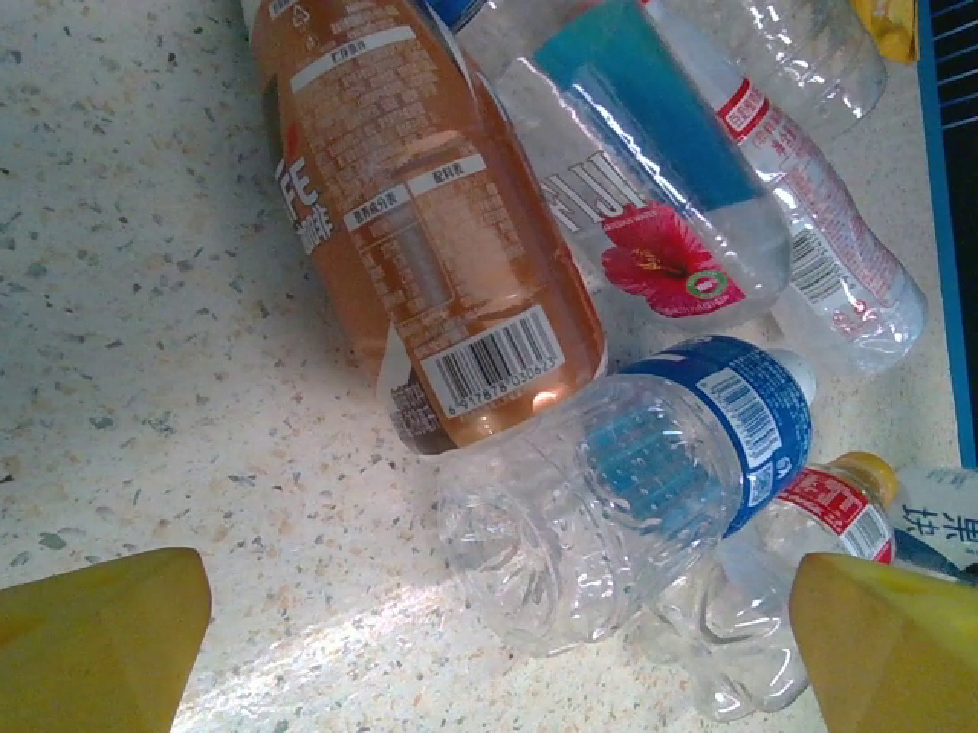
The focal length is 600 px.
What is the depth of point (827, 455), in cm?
34.2
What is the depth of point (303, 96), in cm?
12.3
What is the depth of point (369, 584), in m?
0.17
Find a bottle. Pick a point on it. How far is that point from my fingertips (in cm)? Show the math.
Where the fingertips would meet: pixel (497, 584), depth ~ 9.3 cm
Bottle: pixel (572, 515), depth ~ 15.9 cm
Forward = object depth - fingertip depth = 15.9 - 9.3 = 6.6 cm
Right of the fingertips ~ 2.1 cm
Down from the fingertips ~ 0.6 cm
Total distance = sqrt(forward**2 + right**2 + down**2) = sqrt(6.6**2 + 2.1**2 + 0.6**2) = 7.0 cm
